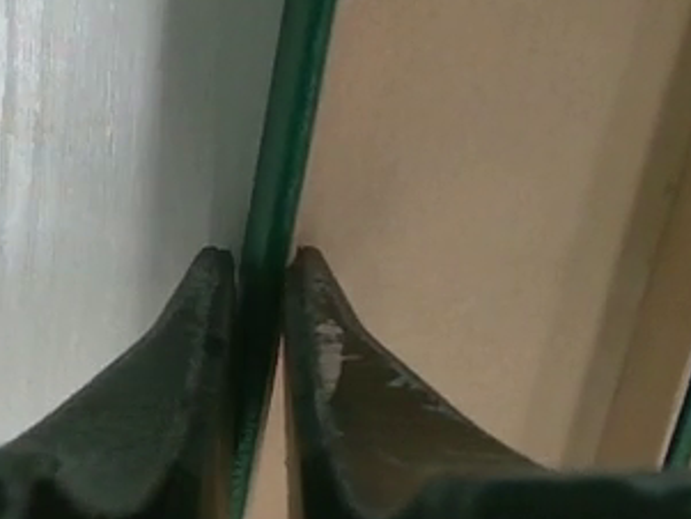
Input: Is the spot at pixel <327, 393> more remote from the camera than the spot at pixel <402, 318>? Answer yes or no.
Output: no
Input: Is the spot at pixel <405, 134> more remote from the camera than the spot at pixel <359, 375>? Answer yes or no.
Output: yes
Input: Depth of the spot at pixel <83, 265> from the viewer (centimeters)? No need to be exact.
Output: 15 cm
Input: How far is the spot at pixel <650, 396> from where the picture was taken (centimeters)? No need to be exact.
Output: 16 cm
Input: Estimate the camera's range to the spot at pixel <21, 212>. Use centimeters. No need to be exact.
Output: 14 cm
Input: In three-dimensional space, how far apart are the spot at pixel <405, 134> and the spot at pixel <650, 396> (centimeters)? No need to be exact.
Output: 6 cm
